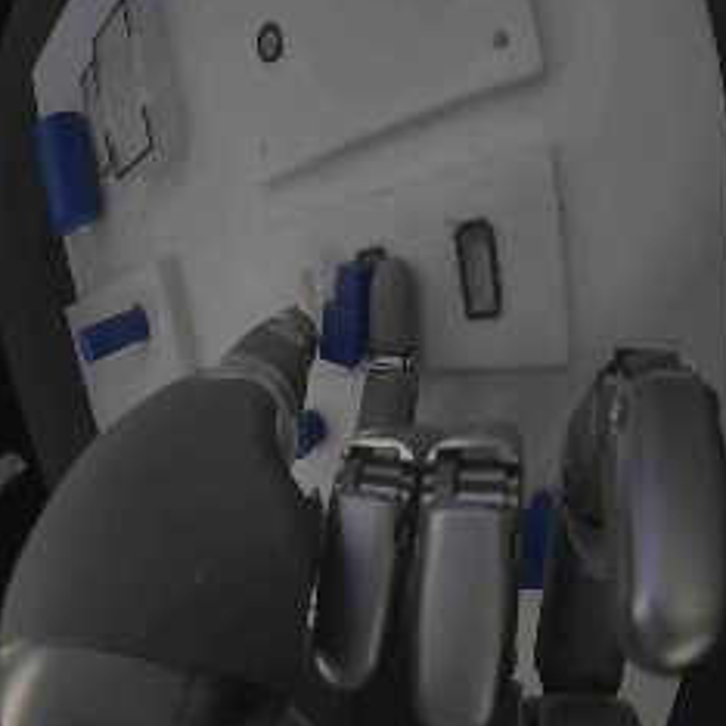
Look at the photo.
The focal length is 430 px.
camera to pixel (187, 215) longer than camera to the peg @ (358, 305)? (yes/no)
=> yes
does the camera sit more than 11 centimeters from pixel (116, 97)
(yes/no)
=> yes
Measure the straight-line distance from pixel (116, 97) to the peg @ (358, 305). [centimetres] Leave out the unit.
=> 16.2
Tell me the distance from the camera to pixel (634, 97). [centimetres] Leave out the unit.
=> 9.8
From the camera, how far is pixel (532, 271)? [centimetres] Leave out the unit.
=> 11.8
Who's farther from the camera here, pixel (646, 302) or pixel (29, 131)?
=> pixel (29, 131)
